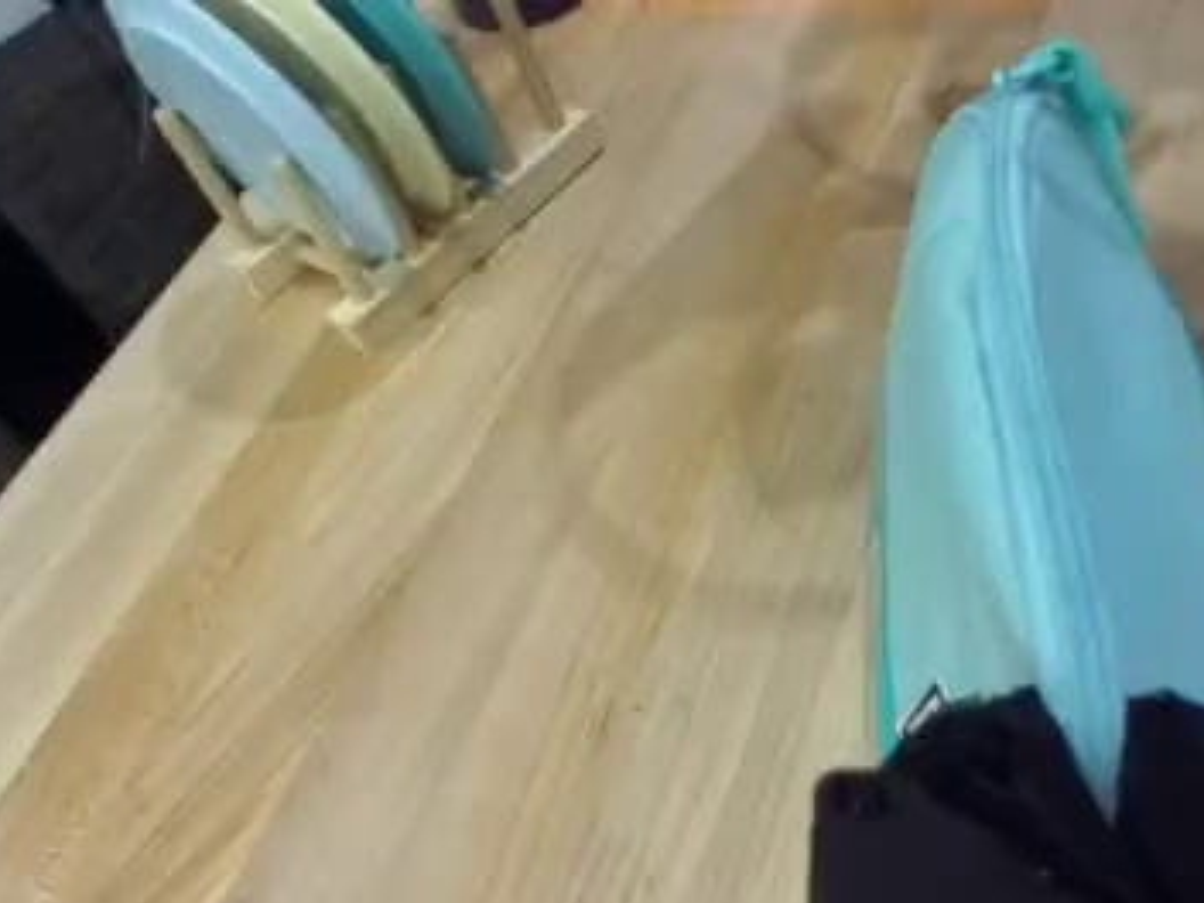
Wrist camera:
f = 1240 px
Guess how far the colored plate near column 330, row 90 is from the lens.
about 38.2 centimetres
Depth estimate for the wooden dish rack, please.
about 43.0 centimetres
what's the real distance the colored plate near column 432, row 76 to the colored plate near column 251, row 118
about 5.9 centimetres
